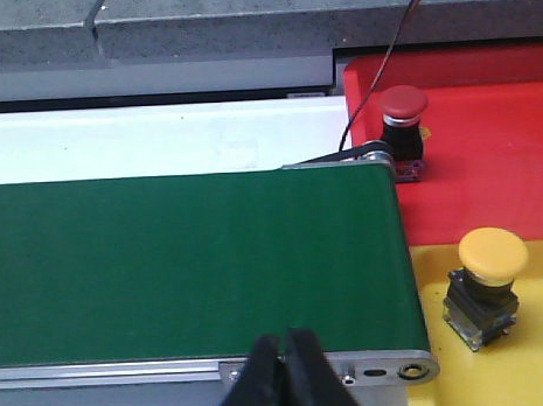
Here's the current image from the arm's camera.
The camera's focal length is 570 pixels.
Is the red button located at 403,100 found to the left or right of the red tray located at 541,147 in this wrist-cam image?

Left.

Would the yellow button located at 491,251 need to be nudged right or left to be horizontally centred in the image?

Left.

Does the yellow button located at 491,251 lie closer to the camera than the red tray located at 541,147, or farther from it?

Closer.

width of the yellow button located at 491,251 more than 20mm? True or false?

True.

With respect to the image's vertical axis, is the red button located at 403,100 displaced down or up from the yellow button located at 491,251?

Up.

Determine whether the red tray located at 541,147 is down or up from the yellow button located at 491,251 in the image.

Up.

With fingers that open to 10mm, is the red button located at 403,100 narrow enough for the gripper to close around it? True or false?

False.

